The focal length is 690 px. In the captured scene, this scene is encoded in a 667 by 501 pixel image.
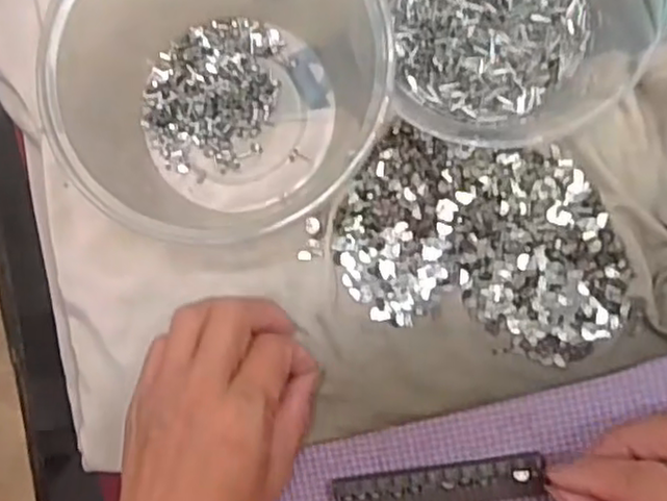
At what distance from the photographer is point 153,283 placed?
34.3 cm

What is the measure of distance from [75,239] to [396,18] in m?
0.19

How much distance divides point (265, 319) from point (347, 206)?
0.226 ft

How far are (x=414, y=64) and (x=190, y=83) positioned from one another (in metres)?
0.11

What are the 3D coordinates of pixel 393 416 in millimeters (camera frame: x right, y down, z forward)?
(27, 82, 347)

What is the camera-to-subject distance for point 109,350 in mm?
343

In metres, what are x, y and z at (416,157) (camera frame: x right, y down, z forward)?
(0.037, -0.044, 0.345)

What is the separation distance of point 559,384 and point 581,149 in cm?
11.0

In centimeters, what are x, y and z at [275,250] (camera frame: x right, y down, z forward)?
(-3.1, 0.1, 34.4)

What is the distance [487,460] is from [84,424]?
0.20 meters

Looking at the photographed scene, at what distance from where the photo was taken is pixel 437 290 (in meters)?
0.34

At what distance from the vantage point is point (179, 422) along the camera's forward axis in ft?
0.92

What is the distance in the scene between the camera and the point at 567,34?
0.34m

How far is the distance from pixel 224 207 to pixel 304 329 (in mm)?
75

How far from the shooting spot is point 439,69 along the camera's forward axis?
341 mm

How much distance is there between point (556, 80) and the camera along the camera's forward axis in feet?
1.12

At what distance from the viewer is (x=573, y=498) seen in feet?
0.99

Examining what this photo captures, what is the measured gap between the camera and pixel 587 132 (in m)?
0.34
